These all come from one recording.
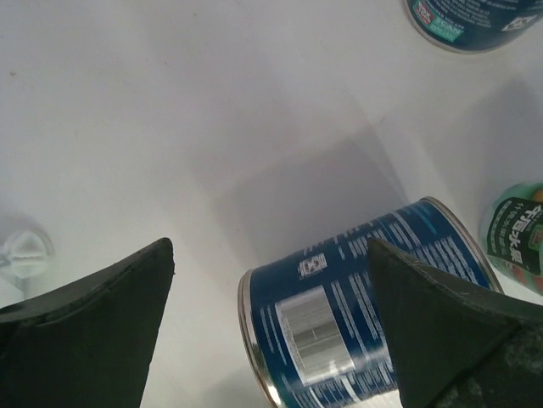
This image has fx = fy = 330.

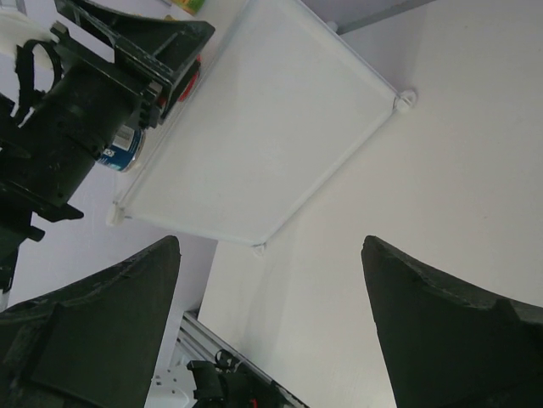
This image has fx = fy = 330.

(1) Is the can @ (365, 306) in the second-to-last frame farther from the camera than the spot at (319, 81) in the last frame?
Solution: No.
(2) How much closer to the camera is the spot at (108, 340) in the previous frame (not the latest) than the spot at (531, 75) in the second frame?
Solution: 0.329m.
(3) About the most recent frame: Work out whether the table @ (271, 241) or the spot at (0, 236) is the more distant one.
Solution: The table @ (271, 241).
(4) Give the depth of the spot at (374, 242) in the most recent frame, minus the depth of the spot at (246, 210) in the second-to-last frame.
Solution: -0.097m.
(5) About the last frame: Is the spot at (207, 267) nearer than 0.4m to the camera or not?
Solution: No.
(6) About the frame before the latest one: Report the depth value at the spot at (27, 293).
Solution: 0.251m.
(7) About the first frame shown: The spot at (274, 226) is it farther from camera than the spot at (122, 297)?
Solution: Yes.
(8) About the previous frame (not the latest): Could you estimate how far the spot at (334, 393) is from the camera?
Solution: 0.146m.
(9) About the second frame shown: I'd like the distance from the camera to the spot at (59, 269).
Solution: 0.688m.
